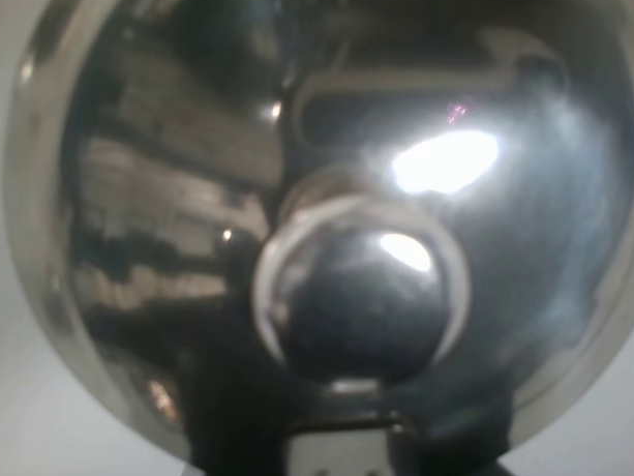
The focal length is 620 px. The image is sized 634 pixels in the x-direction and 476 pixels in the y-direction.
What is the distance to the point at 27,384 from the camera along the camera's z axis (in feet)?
0.671

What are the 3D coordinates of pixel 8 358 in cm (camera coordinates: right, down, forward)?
(-9.4, 3.7, 19.0)

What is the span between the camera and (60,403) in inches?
8.78

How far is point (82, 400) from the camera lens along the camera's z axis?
23.0cm

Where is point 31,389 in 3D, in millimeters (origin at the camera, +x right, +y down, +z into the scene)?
(-95, 50, 207)

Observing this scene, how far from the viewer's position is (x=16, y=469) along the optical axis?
220 millimetres

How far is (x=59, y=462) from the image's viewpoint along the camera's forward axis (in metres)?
0.239

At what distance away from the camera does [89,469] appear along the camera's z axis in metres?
0.256

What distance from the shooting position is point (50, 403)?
0.219 metres

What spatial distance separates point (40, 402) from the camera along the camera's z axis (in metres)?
0.214

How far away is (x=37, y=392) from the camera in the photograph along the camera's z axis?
0.690 ft
